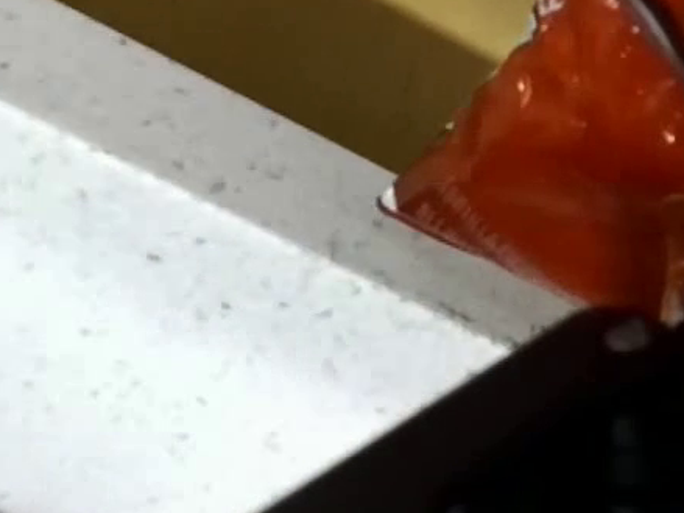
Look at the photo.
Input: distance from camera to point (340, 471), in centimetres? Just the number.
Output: 10.6
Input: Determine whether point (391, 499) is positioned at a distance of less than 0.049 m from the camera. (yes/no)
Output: no
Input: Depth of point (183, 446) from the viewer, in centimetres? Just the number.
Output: 26.4
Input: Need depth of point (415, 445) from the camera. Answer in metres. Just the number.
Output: 0.108
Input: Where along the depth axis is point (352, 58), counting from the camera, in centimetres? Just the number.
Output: 35.6
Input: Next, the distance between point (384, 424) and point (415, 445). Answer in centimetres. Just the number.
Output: 13.9
